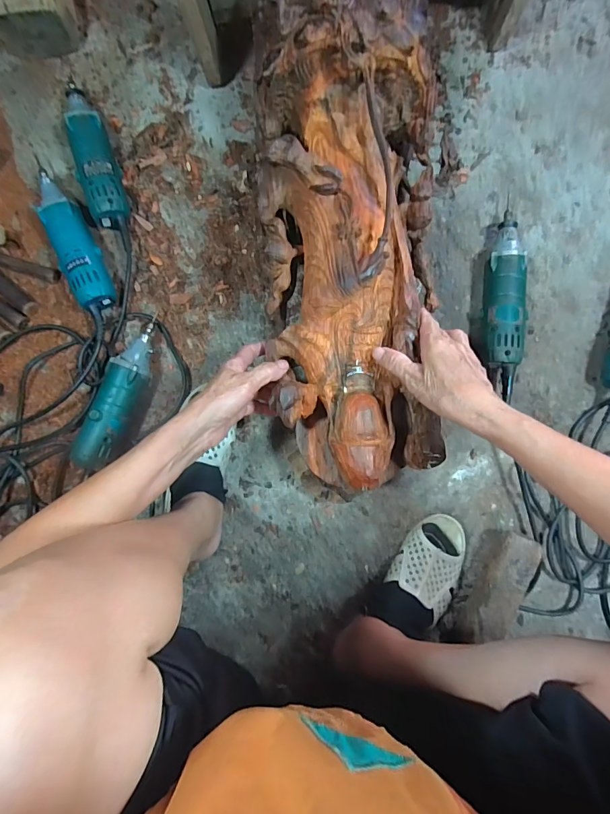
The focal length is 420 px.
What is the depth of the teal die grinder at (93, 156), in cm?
58.9
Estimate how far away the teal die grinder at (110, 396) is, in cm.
56.7
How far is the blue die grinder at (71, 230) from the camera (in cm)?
58.1
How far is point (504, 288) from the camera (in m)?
0.538
